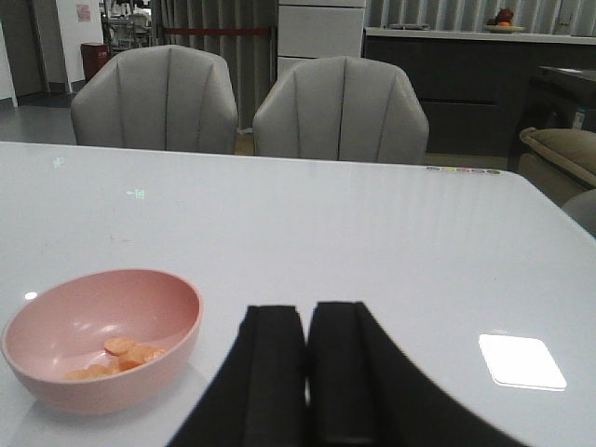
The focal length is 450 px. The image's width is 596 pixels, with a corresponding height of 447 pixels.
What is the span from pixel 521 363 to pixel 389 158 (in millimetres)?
858

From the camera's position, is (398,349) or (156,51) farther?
(156,51)

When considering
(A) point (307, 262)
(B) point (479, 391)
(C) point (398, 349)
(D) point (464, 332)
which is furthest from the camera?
(A) point (307, 262)

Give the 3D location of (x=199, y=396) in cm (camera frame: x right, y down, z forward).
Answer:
(-7.6, 13.6, 34.4)

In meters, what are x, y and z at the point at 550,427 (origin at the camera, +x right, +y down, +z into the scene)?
(0.177, 0.152, 0.326)

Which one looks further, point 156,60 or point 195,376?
point 156,60

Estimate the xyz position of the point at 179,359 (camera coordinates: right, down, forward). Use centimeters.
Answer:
(-8.6, 10.2, 32.2)

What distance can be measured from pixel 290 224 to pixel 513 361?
32.5cm

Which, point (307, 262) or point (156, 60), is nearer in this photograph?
point (307, 262)

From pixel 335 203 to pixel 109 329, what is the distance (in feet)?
1.292

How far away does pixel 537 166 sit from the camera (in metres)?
1.376

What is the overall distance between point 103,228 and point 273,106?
68.6 cm

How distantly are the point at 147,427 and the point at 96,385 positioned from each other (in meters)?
0.057

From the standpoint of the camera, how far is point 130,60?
1268mm

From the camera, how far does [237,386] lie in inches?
3.13

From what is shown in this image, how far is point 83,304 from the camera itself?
0.386m

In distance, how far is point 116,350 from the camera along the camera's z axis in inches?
14.54

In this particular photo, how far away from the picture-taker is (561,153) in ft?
4.222

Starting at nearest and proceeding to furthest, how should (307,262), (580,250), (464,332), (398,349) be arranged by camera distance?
(398,349), (464,332), (307,262), (580,250)

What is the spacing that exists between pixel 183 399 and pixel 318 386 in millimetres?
286

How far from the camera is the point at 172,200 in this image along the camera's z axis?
0.693 m

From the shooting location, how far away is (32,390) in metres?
0.294

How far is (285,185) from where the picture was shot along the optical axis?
76.7 cm
